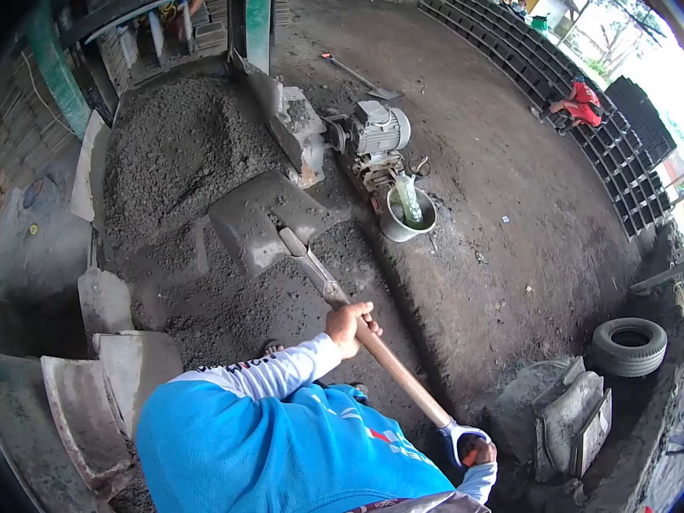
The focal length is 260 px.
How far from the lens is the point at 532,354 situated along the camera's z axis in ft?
4.000

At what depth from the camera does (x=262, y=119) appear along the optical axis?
64.4 centimetres

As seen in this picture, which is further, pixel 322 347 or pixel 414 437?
pixel 414 437

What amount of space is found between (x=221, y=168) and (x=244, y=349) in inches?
38.16

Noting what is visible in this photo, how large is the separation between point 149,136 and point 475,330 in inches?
66.44

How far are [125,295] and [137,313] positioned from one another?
4.85 inches

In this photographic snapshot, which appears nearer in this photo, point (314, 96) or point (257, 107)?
point (257, 107)

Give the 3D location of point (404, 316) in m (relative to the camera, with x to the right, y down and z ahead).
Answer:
(0.336, 0.324, 1.365)

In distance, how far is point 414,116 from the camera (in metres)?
1.883

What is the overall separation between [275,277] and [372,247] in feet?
1.906

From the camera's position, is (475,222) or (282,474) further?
(475,222)

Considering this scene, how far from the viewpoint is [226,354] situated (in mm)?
1230

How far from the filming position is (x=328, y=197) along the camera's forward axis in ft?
4.860

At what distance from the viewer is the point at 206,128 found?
0.677 m

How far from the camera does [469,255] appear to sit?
144.2cm

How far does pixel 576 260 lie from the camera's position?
155.9 centimetres

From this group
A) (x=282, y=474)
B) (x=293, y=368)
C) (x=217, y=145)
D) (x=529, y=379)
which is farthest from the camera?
(x=529, y=379)

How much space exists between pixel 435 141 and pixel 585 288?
1.792 m

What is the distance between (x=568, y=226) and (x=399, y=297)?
5.885ft

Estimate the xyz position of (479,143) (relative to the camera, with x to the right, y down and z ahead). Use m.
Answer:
(1.129, -0.937, 1.820)

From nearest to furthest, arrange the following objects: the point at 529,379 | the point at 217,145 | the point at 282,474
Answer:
1. the point at 282,474
2. the point at 217,145
3. the point at 529,379

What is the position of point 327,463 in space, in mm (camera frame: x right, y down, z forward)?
(-13, 158, 155)

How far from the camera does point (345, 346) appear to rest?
445 mm
